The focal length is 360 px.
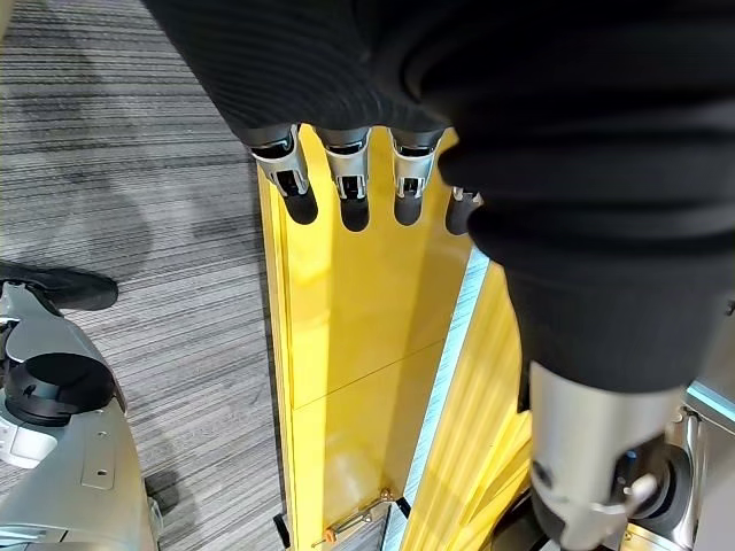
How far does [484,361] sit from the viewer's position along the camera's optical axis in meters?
0.24

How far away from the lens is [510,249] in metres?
0.06

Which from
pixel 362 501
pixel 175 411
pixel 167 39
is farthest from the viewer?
pixel 362 501

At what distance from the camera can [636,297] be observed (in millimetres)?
53

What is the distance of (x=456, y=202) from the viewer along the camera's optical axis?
16.1 centimetres

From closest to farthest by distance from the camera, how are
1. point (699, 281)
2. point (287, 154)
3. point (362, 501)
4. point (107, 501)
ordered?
point (699, 281)
point (287, 154)
point (107, 501)
point (362, 501)

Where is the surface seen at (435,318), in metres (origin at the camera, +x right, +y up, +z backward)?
(0.155, -0.055, -0.933)

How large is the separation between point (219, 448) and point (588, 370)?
1.08 meters

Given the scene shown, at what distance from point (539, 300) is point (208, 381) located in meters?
0.91

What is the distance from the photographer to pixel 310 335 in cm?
67.1

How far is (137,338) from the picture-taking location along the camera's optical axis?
69.2 cm

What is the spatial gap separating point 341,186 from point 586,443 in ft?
0.46

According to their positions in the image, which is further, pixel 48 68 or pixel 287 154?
pixel 48 68

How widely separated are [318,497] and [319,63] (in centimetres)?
109.5

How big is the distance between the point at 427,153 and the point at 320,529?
1.21m

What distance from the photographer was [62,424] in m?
0.30

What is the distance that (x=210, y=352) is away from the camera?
808mm

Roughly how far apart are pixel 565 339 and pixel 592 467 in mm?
33

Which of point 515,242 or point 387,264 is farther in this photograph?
point 387,264

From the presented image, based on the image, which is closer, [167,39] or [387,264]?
[167,39]

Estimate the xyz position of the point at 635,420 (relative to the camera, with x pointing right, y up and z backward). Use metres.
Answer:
(0.047, -0.023, -0.066)

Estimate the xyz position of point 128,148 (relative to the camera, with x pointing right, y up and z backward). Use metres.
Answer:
(-0.372, 0.224, -0.545)

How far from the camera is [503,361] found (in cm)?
22.9
